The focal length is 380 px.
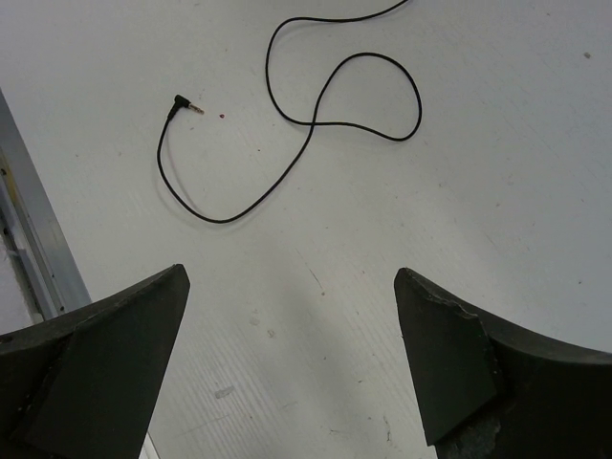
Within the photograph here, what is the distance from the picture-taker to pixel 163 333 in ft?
0.42

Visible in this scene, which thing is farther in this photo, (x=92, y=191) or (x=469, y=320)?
(x=92, y=191)

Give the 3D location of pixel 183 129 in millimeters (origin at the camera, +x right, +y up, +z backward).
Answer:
(-108, 92, -326)

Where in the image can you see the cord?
[316, 124]

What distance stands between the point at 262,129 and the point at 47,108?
200 millimetres

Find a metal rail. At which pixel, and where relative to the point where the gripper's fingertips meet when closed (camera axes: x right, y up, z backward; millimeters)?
(29,229), offset (-219, 21, -152)

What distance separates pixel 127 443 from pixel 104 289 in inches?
8.27

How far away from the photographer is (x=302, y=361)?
26.5 centimetres

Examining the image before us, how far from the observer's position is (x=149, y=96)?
1.109 ft

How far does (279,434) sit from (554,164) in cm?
30.0

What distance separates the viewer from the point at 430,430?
0.366 feet

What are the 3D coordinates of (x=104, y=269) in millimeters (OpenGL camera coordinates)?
(-157, -26, -289)

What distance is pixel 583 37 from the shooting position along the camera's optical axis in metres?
0.34

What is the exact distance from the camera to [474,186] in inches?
11.90

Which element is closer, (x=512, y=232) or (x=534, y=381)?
(x=534, y=381)

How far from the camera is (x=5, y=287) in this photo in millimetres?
285

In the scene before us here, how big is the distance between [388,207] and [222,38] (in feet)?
0.75

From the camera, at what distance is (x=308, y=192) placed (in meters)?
0.30

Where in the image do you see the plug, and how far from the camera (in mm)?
[182, 105], 333 mm

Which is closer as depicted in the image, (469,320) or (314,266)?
(469,320)
